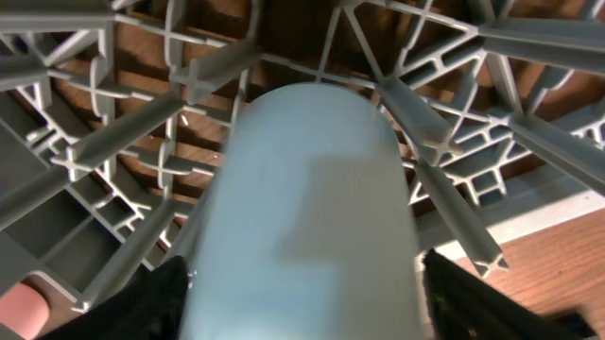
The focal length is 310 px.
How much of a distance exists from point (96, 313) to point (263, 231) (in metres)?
0.037

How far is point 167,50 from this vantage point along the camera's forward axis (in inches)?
5.81

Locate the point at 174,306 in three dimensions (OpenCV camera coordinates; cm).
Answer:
(-3.5, 3.9, 8.5)

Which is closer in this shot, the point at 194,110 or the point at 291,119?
the point at 291,119

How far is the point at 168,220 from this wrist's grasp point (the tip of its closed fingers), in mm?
132

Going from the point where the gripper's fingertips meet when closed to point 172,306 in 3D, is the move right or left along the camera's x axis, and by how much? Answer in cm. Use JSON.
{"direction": "left", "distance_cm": 3.5}

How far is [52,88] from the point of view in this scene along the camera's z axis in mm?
183

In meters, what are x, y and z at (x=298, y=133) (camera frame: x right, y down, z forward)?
(0.000, -0.010, 0.088)

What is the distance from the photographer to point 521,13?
152 mm

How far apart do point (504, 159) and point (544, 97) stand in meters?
0.039

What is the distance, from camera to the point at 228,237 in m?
0.075

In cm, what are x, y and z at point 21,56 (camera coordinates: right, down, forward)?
(-14.4, -5.8, 15.8)

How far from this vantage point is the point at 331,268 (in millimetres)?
65

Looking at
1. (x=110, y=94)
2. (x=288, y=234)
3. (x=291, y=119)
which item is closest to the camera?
(x=288, y=234)

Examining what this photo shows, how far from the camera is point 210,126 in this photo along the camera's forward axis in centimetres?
19.3

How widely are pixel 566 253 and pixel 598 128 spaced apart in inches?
4.39

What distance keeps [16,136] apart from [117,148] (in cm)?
12.3

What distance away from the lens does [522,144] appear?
0.155 meters

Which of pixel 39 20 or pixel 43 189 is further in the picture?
pixel 43 189

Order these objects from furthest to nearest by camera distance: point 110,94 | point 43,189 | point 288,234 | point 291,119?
point 110,94 > point 43,189 > point 291,119 > point 288,234

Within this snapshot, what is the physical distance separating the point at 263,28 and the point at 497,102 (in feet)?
0.443

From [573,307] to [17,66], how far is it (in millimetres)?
406

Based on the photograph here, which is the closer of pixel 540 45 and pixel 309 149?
pixel 309 149

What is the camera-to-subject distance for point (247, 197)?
3.13 inches

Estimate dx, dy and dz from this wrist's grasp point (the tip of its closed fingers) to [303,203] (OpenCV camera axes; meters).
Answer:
(0.001, -0.026, -0.020)

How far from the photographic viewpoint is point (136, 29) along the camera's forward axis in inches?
6.38

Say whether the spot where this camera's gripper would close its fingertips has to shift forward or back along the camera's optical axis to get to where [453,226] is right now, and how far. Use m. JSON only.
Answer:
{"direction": "forward", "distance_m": 0.034}
